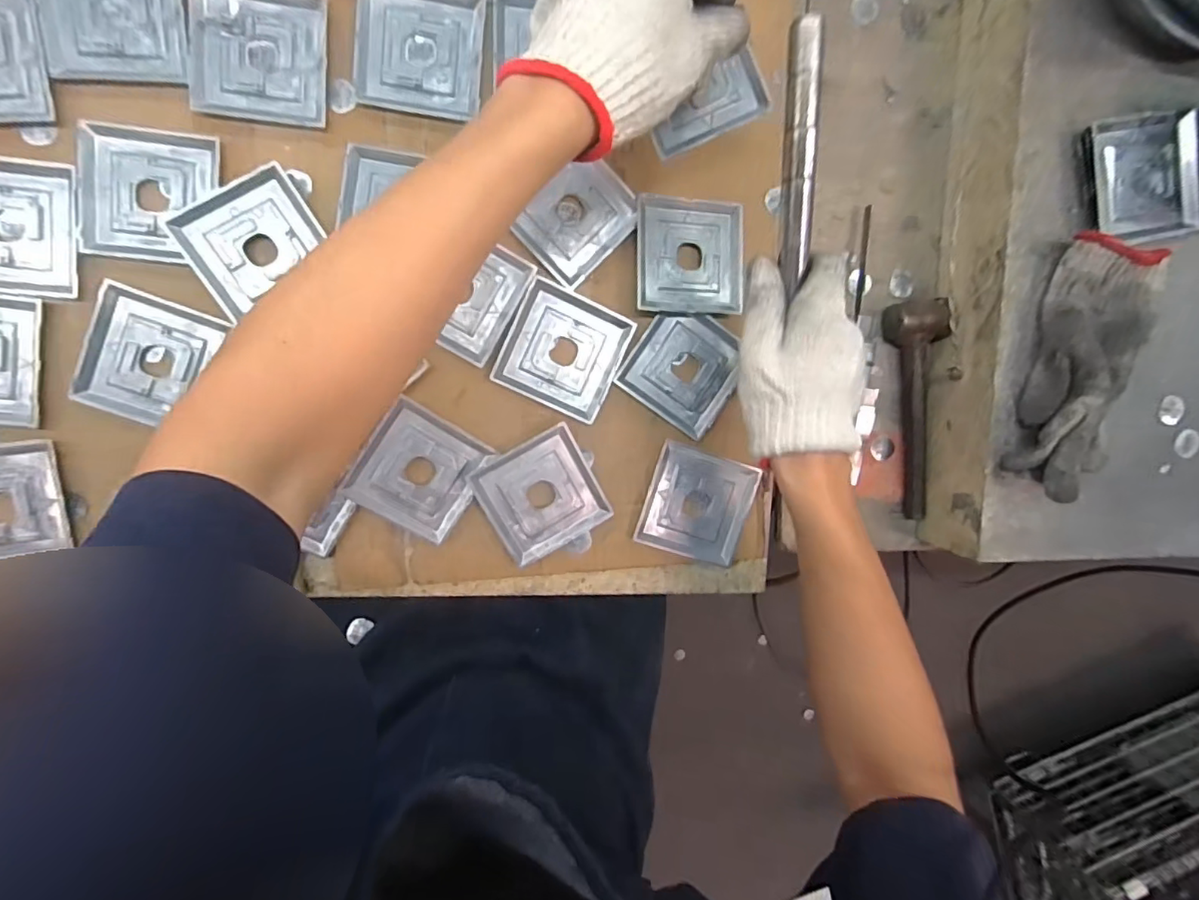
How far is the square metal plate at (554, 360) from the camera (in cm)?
45.9
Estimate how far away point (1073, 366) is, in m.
0.397
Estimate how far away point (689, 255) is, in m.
0.449
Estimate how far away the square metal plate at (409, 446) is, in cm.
45.1
